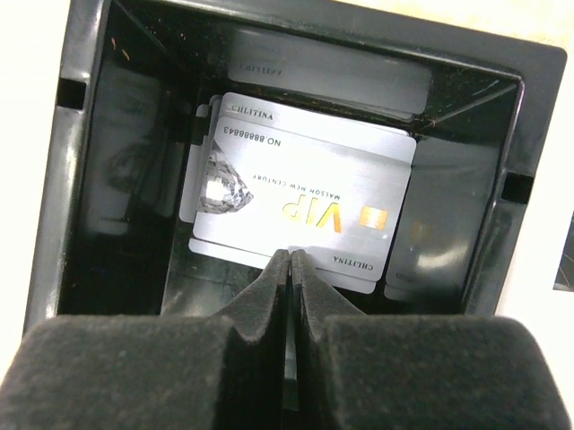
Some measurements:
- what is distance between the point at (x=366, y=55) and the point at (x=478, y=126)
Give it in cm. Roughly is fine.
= 4
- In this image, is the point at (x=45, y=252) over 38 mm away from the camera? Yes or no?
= yes
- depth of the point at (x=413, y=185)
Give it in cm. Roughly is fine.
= 14
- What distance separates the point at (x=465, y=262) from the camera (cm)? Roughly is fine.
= 9
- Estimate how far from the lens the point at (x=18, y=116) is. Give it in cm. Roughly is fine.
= 16
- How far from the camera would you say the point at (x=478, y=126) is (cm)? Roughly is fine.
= 10
